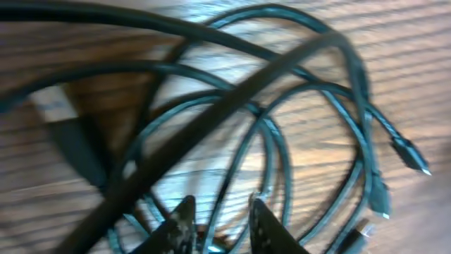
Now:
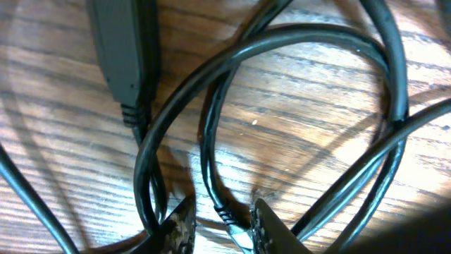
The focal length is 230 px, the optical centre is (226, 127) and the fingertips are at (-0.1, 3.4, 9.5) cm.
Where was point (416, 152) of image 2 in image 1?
[293, 143]
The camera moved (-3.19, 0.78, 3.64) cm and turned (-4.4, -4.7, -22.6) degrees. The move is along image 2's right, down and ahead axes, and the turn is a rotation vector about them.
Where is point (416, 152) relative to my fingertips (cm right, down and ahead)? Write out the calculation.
In image 1: (293, 143)
Lens distortion: small
With the camera's turn undone = (293, 143) rotated by (4.4, 4.7, 22.6) degrees = (305, 155)
Parallax in x = 305 - 416 = -111 px
Pixels from centre = 305 - 226 = 79 px
Depth = (focal length * move right - pixels from centre * move ahead) / parallax = (230 * (-3.19) - 79 * 3.64) / (-111) = (-733.7 - 287.56) / (-111) = -1021.26 / (-111) = 9.2 cm
Right of the camera = (x - centre x) * depth / focal length = (416 - 226) * 9.2 / 230 = 7.6 cm
Down from the camera = (y - centre y) * depth / focal length = (152 - 127) * 9.2 / 230 = 1.0 cm
Offset = (right, down, depth) - fingertips = (7.6, 1.0, 9.2) - (-0.1, 3.4, 9.5) = (7.7, -2.4, -0.3) cm
If I closed now, would that point be between the fingertips? no
